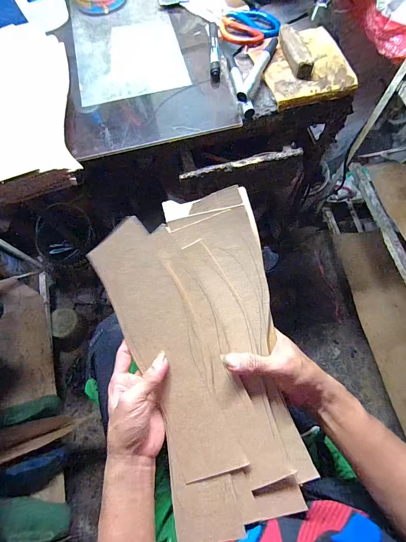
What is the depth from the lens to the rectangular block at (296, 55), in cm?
44.2
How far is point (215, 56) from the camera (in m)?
0.468
